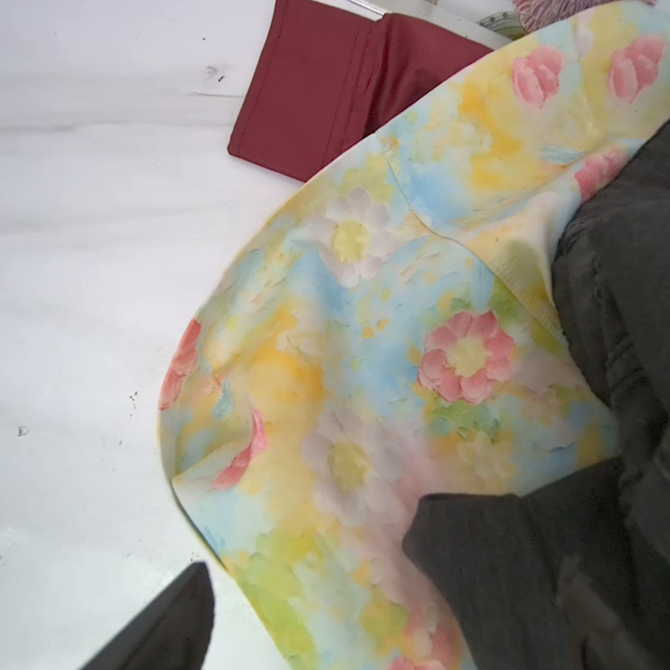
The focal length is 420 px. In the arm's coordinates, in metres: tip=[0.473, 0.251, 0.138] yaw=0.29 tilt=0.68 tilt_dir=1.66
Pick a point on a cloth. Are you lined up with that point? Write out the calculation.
Cloth: at (372, 378)
Going straight down, the gripper lands at: (351, 526)
Offset right in the picture ≈ 0.013 m
Offset up in the picture ≈ 0.061 m
Picture right, in the arm's axes = (cos(yaw), sin(yaw)) = (cos(0.29), sin(0.29)) = (0.958, 0.286)
Picture up, in the arm's axes = (-sin(yaw), cos(yaw)) = (-0.286, 0.958)
Move = offset right × picture right + offset up × picture up = 0.013 × (0.958, 0.286) + 0.061 × (-0.286, 0.958) = (-0.005, 0.062) m
New position = tip + move = (0.473, 0.251) + (-0.005, 0.062) = (0.468, 0.313) m
Length of the move = √((-0.005)² + 0.062²) = 0.062 m
Lined up (within 0.02 m)? 0.062 ≥ 0.02, so no
